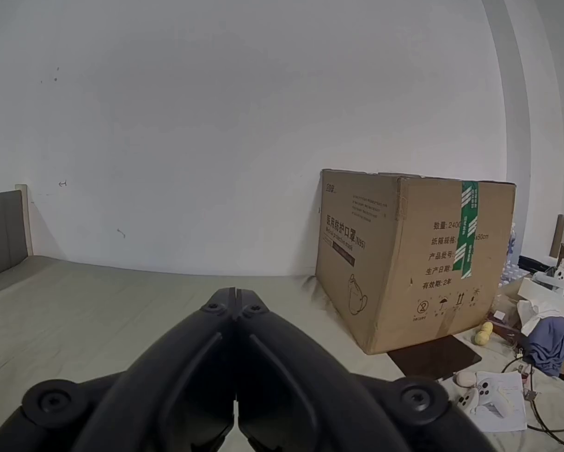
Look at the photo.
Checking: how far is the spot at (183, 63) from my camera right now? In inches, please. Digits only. 37.5
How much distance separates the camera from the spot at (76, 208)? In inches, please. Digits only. 39.6
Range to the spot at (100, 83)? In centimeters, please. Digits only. 89.2
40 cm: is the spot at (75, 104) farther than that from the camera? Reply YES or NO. YES.
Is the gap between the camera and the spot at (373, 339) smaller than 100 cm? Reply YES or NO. YES.
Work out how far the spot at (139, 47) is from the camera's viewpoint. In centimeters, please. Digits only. 88.9
